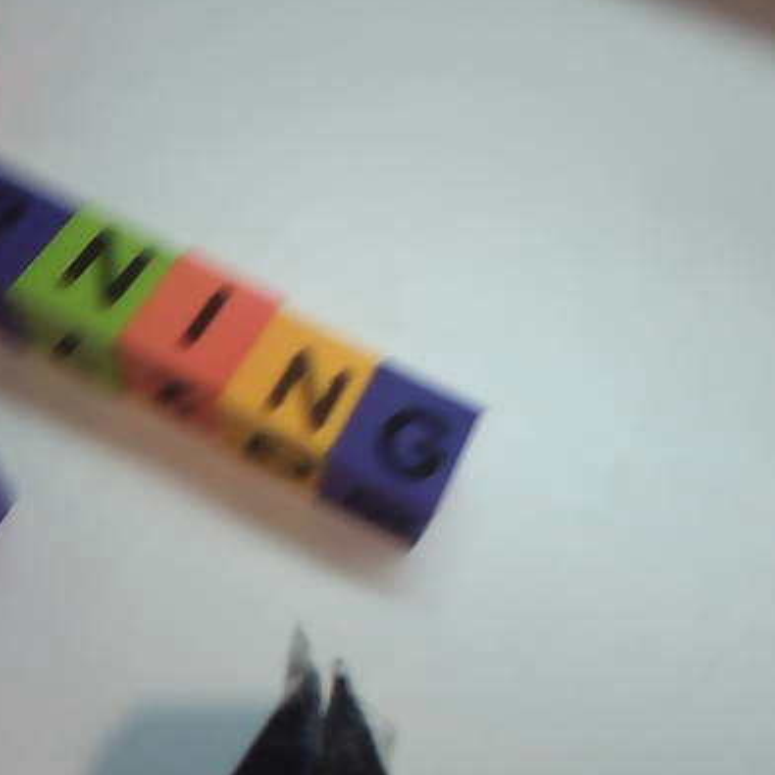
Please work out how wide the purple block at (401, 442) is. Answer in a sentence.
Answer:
The purple block at (401, 442) is roughly 4.8 centimeters across.
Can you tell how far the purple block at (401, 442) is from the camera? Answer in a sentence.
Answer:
The estimated depth of the purple block at (401, 442) from the camera is 37.4 centimeters.
